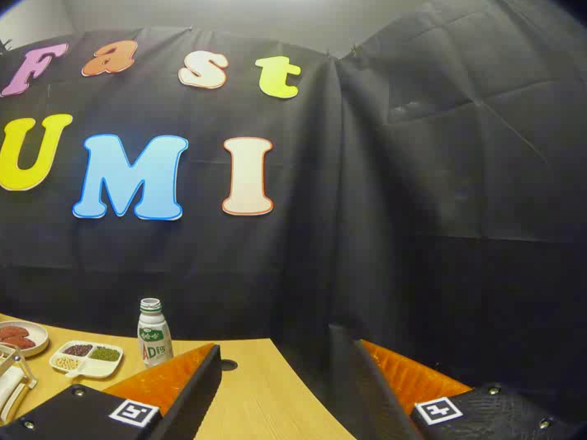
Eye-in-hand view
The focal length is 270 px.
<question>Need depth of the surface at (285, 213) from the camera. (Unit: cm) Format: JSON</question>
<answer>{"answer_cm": 91.7}</answer>
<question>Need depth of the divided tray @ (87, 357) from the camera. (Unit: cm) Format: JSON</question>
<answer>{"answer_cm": 34.8}</answer>
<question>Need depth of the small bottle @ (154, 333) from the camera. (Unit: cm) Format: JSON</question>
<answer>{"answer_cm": 37.5}</answer>
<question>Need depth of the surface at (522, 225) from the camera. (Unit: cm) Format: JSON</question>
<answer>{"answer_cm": 46.8}</answer>
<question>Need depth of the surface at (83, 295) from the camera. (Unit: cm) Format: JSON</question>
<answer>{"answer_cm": 60.6}</answer>
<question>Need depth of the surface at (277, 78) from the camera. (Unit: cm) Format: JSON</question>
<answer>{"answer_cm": 99.3}</answer>
